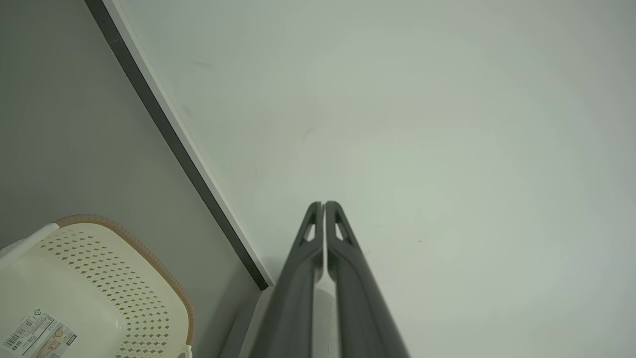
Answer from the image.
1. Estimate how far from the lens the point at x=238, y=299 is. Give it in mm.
791 millimetres
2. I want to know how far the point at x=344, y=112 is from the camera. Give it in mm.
548 millimetres
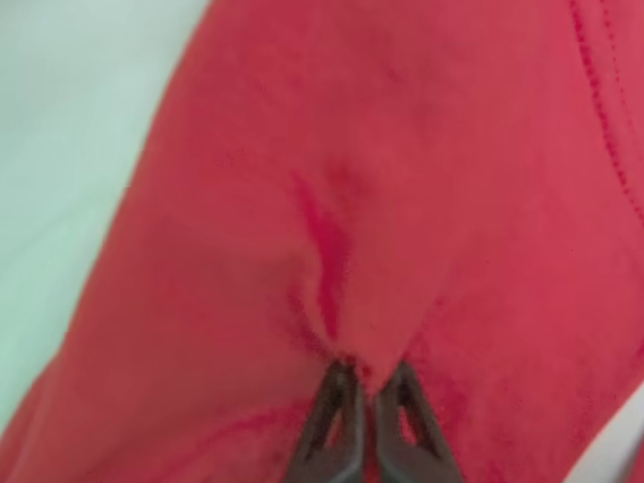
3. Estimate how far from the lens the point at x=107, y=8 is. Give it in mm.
107 millimetres
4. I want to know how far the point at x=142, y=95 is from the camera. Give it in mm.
111 millimetres
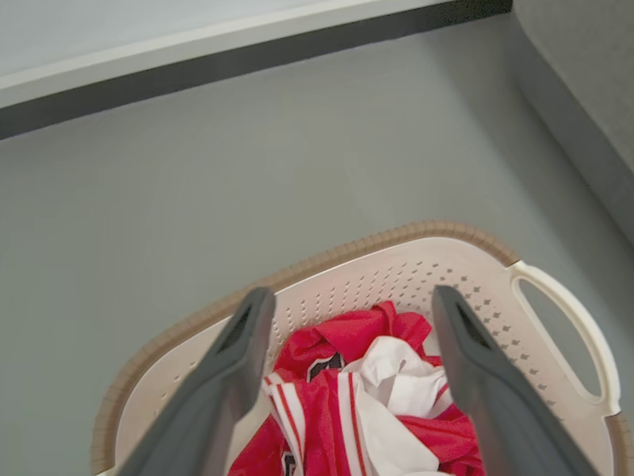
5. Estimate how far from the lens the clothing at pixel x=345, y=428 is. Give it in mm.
265 millimetres
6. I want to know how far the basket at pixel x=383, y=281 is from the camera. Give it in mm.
332 millimetres
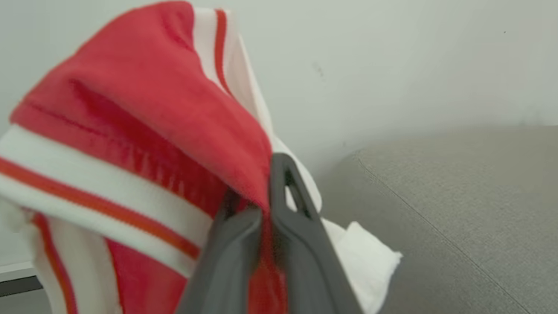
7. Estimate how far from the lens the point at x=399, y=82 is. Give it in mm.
822 millimetres
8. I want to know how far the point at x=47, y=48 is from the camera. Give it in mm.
450 millimetres
